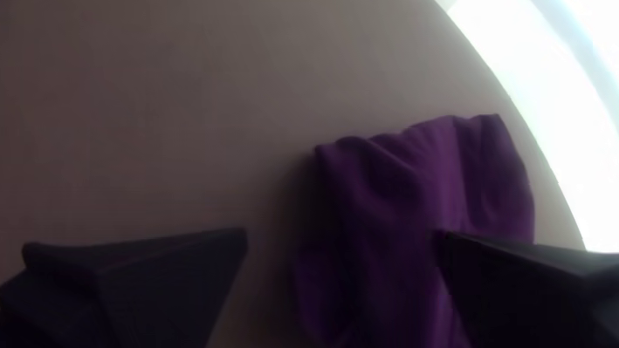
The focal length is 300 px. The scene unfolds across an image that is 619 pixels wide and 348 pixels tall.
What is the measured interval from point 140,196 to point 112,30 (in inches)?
5.04

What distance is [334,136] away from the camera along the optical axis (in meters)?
0.20

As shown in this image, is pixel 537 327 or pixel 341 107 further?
pixel 341 107

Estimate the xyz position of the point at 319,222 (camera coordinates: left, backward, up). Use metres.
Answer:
(-0.005, -0.172, -0.028)

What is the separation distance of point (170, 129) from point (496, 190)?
0.22 meters

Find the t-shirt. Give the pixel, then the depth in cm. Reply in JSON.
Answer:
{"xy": [411, 195], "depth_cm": 13.8}

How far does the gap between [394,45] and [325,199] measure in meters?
0.20

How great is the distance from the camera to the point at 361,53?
25.9 cm

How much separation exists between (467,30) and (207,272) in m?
0.65

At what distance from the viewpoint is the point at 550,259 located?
0.154ft

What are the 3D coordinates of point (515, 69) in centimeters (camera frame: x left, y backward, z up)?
(-40.0, -46.0, 20.4)

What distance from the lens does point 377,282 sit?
132 mm

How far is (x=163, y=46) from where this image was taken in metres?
0.18

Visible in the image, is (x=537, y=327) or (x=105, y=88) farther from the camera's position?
(x=105, y=88)

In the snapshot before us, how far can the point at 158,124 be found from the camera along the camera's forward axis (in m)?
0.15

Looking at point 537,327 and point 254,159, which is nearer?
point 537,327

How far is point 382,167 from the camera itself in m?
0.14

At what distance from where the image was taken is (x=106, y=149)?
0.14 m
